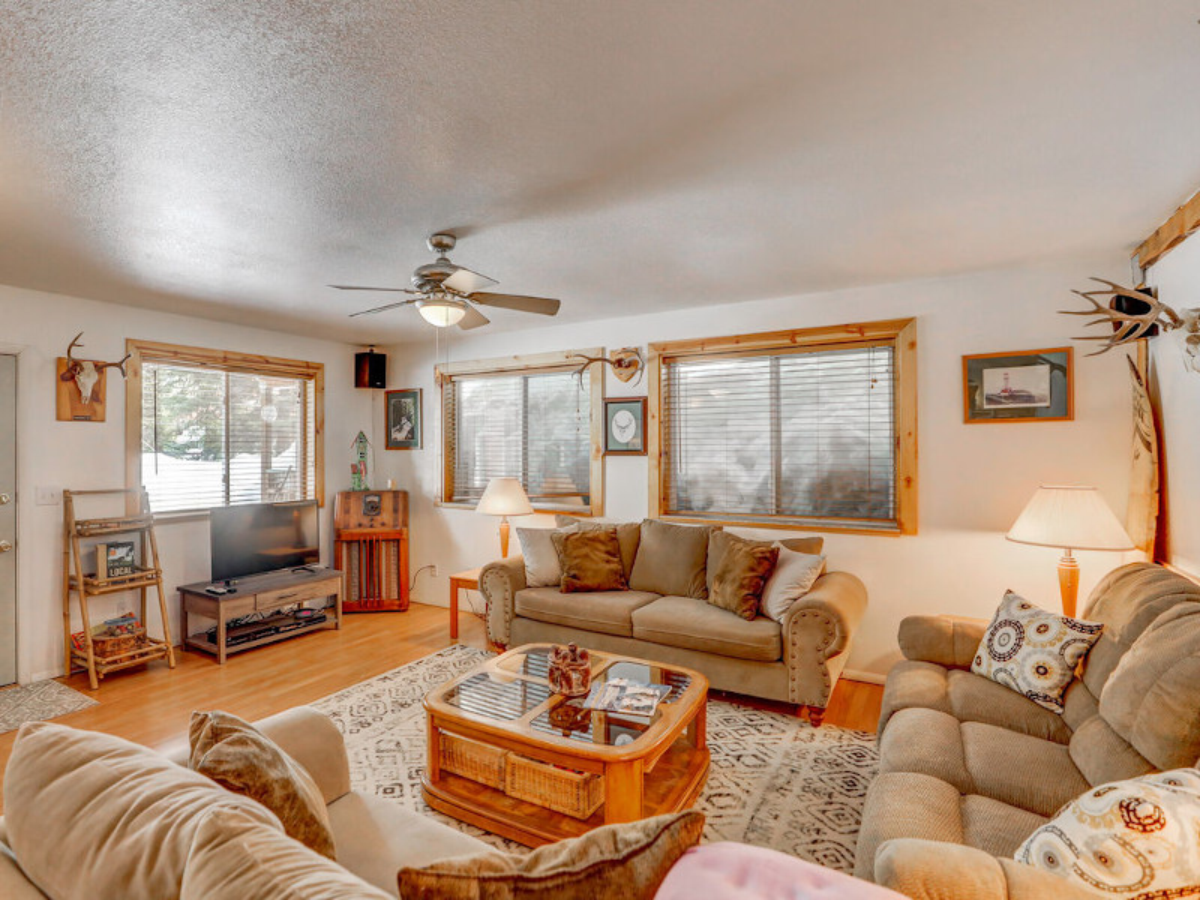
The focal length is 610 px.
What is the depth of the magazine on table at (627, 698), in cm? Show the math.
Endpoints: (591, 690), (662, 701)
Real size ≈ 30.3 cm
Size in pixels = √((662 - 591)² + (701 - 690)²) = 72 px
Depth = focal length × real size / size in pixels = 610 × 30.3 / 72 = 256.7 cm
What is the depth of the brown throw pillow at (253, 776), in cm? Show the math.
Endpoints: (189, 725), (329, 822)
Real size ≈ 33.1 cm
Size in pixels = √((329 - 189)² + (822 - 725)²) = 170 px
Depth = focal length × real size / size in pixels = 610 × 33.1 / 170 = 118.8 cm
